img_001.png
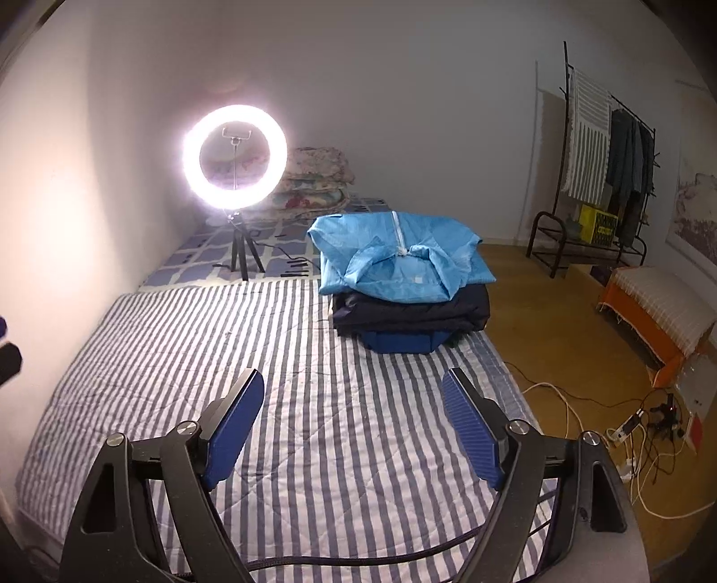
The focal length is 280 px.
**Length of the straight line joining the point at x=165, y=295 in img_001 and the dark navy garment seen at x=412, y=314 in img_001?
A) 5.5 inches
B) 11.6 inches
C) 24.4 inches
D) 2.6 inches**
C)

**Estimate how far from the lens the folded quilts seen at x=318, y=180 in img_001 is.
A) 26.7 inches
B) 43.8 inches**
B)

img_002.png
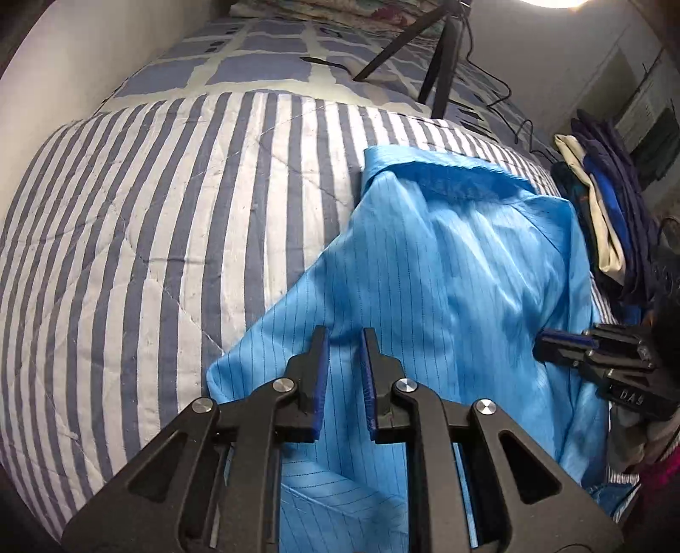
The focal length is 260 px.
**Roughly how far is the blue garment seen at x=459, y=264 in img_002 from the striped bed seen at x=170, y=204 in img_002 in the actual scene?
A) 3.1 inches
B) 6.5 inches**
B)

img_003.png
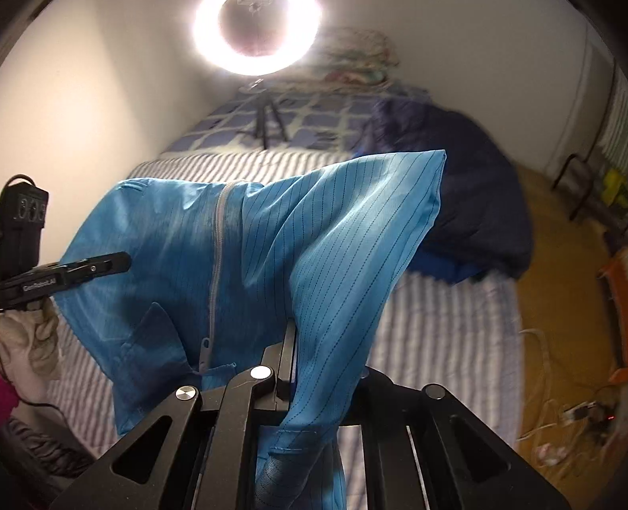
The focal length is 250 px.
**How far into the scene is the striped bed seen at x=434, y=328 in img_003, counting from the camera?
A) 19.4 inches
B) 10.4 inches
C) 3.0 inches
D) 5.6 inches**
B)

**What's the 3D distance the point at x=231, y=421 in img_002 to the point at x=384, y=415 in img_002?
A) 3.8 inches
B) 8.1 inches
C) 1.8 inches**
C)

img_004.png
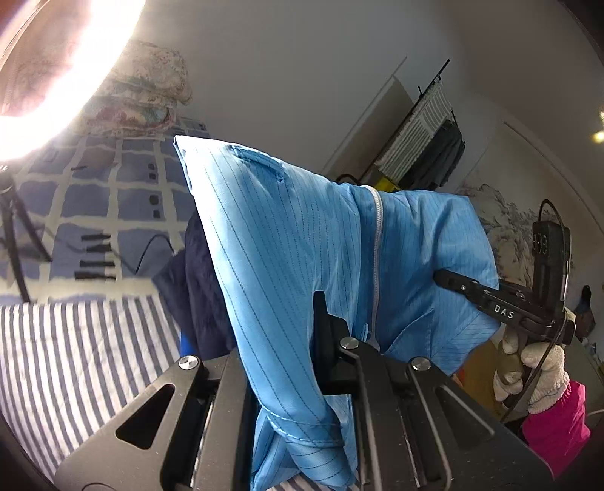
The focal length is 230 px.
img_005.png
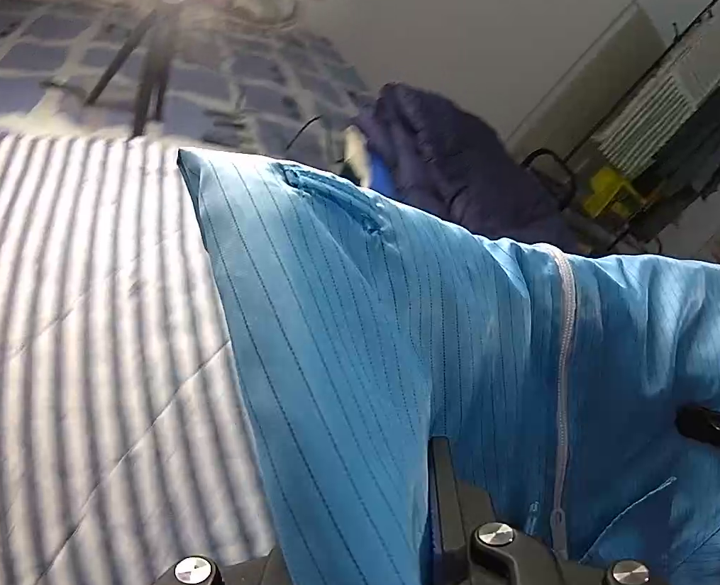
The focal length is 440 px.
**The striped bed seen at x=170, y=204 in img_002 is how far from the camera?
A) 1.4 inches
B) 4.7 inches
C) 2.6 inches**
B)

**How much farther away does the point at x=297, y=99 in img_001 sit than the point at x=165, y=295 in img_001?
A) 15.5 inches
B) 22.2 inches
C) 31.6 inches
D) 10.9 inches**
B)

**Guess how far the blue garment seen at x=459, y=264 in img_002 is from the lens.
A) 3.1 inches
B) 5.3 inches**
B)

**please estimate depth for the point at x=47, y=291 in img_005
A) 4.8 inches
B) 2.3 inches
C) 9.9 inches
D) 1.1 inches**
C)

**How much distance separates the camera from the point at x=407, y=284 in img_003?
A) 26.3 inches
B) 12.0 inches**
B)

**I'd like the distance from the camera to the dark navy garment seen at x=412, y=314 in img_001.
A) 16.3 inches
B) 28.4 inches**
A)

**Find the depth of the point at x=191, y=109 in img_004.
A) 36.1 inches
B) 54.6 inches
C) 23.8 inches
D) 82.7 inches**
A)

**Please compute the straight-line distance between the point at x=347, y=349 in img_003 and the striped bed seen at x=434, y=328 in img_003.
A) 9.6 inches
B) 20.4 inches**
A)

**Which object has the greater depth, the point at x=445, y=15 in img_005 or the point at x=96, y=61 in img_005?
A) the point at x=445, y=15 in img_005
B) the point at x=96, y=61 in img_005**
A)

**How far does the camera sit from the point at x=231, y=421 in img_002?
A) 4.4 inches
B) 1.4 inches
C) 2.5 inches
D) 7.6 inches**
C)

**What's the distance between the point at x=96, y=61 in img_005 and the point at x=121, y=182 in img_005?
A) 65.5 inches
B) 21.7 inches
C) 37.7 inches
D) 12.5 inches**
D)

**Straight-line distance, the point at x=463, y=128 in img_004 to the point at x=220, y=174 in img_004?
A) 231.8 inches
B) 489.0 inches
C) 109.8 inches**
C)

